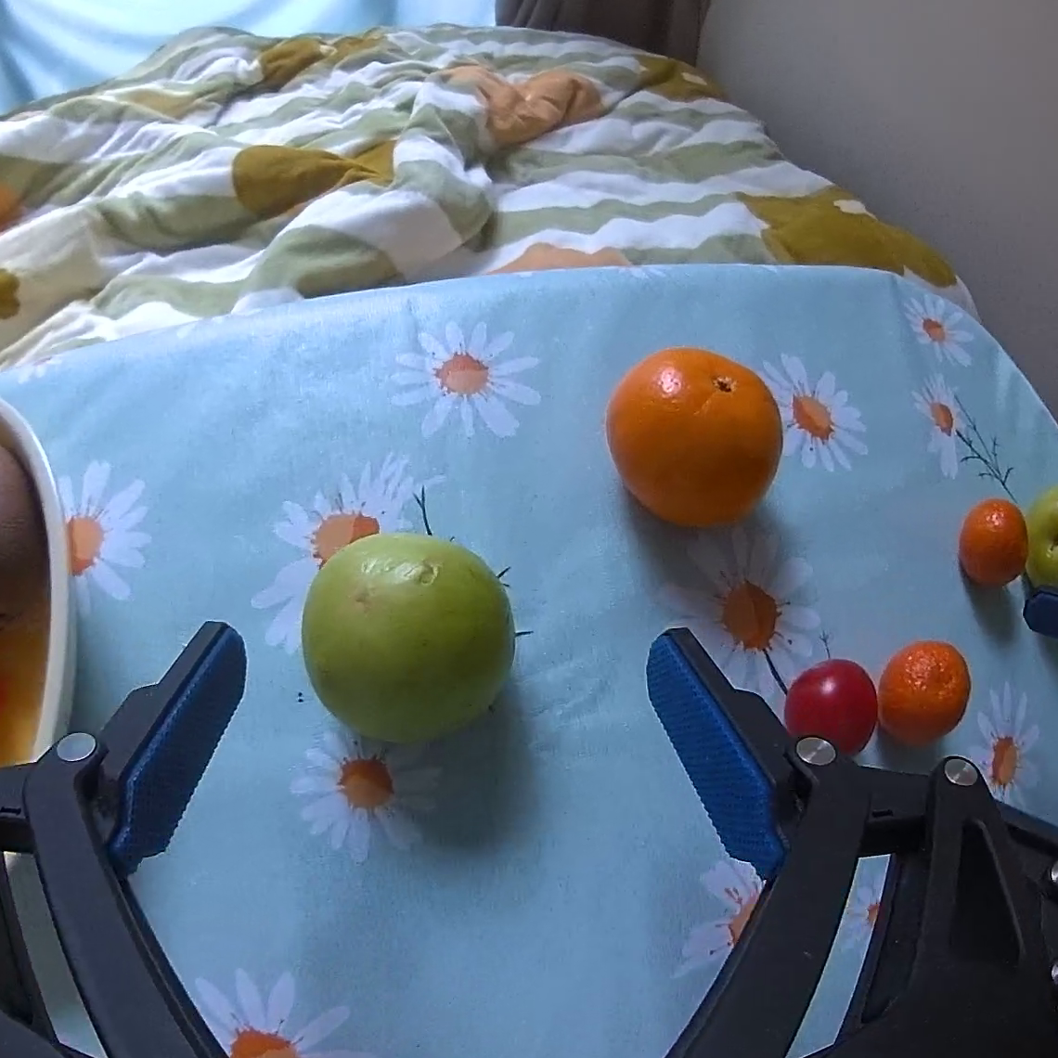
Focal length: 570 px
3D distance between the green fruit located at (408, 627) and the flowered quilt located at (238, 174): 0.559 metres
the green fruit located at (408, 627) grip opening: 0.049 metres
